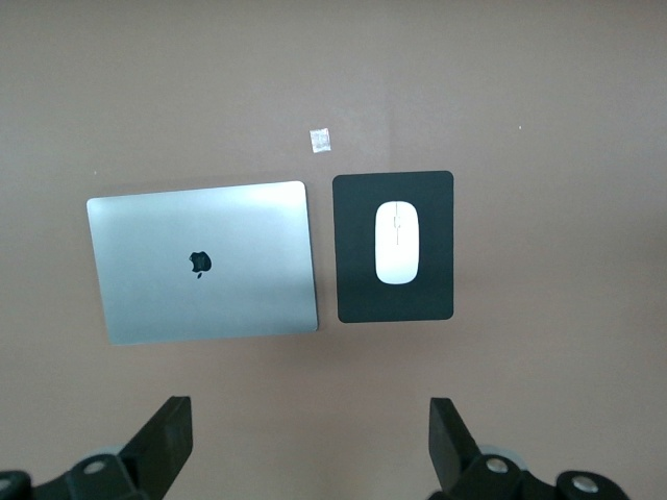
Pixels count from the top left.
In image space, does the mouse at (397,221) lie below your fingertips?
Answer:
no
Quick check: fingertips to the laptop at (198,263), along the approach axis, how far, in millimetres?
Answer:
approximately 396 millimetres
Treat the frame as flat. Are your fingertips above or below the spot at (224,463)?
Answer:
above
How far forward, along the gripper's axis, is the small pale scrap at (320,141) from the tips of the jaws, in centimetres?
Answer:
approximately 39.1 centimetres
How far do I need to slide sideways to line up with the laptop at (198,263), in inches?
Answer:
left 7.1 inches
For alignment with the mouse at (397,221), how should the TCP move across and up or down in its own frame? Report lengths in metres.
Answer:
right 0.092 metres, up 0.073 metres
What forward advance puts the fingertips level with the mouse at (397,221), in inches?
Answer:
approximately 15.5 inches
